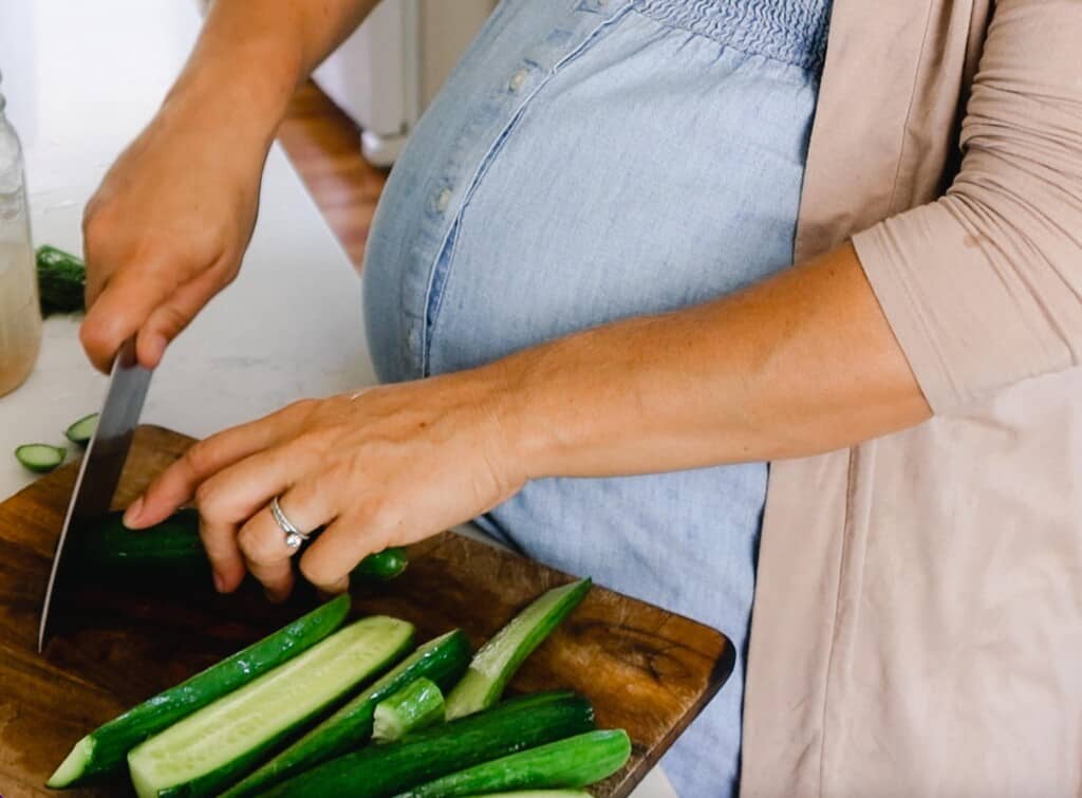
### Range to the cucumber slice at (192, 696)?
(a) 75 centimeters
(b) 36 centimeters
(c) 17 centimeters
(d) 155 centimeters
(a)

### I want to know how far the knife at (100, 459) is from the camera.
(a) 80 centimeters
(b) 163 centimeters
(a)

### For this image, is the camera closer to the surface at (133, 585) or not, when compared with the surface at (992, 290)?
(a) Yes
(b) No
(b)

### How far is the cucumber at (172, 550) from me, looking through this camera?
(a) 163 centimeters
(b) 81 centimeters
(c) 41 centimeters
(b)

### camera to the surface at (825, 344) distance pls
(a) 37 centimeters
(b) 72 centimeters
(b)

